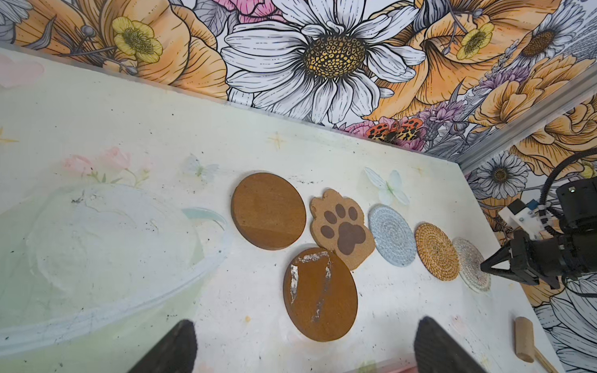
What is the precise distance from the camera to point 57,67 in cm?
35.0

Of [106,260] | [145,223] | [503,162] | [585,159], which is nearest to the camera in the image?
[106,260]

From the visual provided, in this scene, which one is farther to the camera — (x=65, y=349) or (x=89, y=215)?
(x=89, y=215)

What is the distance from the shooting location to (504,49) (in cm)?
49.1

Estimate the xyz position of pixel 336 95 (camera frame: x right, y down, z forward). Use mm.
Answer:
(74, -164, 518)

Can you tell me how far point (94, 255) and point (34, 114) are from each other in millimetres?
172

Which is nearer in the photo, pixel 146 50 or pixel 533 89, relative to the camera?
pixel 146 50

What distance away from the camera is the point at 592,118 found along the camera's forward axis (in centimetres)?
57.8

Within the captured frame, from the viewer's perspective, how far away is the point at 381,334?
38.3 centimetres

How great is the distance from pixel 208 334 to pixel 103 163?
0.21 meters

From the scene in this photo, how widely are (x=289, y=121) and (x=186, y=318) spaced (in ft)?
1.13

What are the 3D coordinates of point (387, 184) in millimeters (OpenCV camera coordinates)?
(186, -5, 561)

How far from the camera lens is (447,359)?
0.252ft

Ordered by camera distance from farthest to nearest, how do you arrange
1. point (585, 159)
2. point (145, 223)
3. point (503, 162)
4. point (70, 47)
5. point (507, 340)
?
point (503, 162), point (585, 159), point (507, 340), point (70, 47), point (145, 223)

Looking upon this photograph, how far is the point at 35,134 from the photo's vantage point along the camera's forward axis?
30.1cm

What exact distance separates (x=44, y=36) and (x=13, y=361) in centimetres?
35.4

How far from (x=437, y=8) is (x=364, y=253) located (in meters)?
0.37

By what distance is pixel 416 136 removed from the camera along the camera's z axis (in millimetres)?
676

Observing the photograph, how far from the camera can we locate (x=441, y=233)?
55.7 cm

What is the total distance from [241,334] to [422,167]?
1.811 ft

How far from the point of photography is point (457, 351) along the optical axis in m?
0.07

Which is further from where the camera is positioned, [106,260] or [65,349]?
[106,260]

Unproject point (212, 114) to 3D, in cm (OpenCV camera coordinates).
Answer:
(-13.4, -10.7, 43.2)
